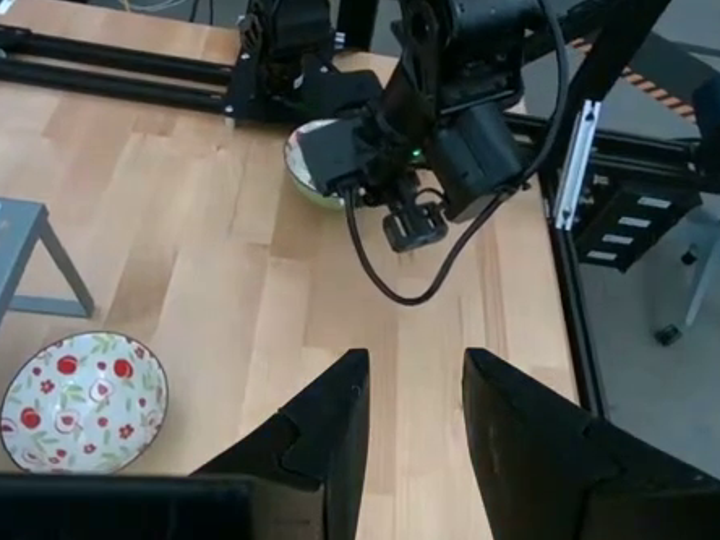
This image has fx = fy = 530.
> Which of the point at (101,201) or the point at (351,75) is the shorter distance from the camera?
The point at (101,201) is closer to the camera.
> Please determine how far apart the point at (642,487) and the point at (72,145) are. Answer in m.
Straight line: 0.686 m.
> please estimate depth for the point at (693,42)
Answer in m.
Depth: 2.924 m.
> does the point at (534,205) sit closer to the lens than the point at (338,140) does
no
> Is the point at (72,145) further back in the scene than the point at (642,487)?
yes
